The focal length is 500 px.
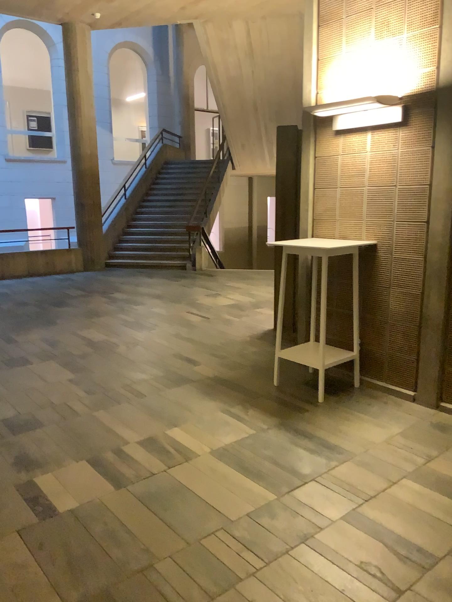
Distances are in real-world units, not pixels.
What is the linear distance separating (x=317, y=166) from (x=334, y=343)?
1507mm

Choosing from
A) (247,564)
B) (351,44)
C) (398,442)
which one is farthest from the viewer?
(351,44)

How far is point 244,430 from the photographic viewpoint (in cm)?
331

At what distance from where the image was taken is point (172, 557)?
213cm

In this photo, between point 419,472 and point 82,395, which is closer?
point 419,472

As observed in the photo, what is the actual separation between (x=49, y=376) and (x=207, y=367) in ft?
4.47

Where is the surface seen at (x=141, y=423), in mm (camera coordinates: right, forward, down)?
(-572, 3414, 881)

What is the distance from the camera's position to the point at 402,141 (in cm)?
356

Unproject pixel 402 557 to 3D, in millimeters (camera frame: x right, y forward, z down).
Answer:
(755, 2127, 1120)

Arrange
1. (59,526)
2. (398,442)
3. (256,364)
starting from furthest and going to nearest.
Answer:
(256,364)
(398,442)
(59,526)

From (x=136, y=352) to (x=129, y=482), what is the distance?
2282 millimetres

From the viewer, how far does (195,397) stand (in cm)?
386

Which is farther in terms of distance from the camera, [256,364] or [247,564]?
[256,364]

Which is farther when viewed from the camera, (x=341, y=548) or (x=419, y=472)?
(x=419, y=472)

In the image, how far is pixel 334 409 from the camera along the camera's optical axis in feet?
11.9

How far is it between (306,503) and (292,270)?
2.35 metres

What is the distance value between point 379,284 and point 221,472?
1.95 metres

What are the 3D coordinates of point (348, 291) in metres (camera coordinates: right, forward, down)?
(1.01, 4.10, -0.02)

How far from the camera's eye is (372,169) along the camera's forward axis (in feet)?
12.4

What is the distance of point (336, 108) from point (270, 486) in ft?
9.42

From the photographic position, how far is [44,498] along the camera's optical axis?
2559 millimetres

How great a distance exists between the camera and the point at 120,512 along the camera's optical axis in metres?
2.44

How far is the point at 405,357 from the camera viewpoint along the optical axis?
3.77 m
